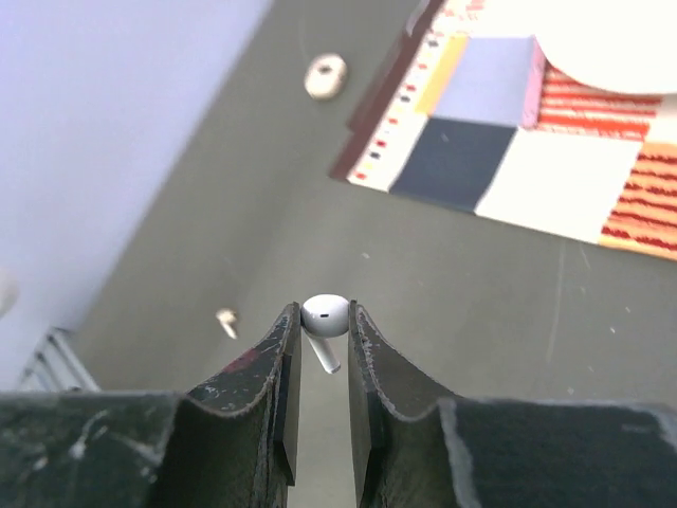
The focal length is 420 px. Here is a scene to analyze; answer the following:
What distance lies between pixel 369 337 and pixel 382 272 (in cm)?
26.5

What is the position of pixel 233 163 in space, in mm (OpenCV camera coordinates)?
(-142, -127, 558)

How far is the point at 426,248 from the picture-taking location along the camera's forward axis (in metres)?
0.359

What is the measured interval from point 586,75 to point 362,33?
1.011 ft

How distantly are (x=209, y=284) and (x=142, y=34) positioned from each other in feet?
1.303

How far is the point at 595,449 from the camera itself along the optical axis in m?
0.032

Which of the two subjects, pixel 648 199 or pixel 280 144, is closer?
pixel 648 199

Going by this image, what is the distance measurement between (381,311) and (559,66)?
0.237 m

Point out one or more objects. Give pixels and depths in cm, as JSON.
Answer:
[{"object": "loose pale earbud", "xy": [225, 321], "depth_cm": 44.0}]

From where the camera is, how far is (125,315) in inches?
21.83

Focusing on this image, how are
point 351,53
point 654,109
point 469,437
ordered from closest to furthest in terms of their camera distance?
point 469,437 < point 654,109 < point 351,53

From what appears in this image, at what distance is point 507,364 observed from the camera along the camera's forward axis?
291mm

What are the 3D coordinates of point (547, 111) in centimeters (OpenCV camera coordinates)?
(17.6, -12.3, 34.5)

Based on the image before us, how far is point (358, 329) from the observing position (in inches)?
4.58

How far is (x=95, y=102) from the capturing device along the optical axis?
58.2 cm

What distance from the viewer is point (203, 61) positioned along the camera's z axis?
2.219ft

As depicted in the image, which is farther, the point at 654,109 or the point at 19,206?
the point at 19,206

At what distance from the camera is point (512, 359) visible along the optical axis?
290mm
